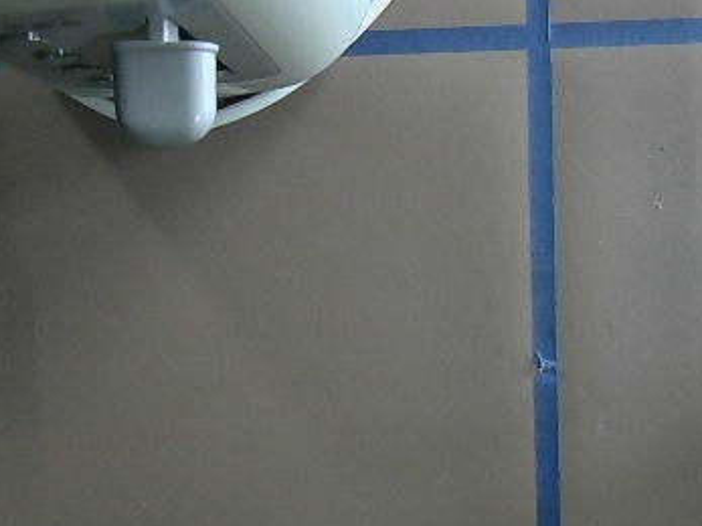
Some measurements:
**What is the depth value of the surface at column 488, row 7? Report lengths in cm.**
38 cm

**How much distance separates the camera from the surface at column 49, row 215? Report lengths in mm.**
398 mm

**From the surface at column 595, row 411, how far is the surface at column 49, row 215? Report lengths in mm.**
238 mm

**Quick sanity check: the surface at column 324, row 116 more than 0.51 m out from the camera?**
No

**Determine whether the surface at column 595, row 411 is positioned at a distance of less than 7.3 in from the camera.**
No

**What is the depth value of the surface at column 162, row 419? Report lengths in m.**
0.39 m

